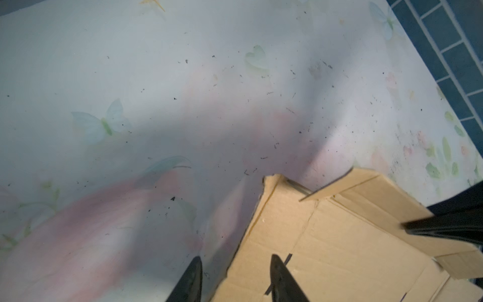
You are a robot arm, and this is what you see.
**Question:** Should the hand be moved left or right to match up with the box located at (356,258)?
**Answer:** right

**Question:** Still short of the box located at (356,258) after the jaws advance 0.043 meters straight ahead? Return a boolean.
**Answer:** True

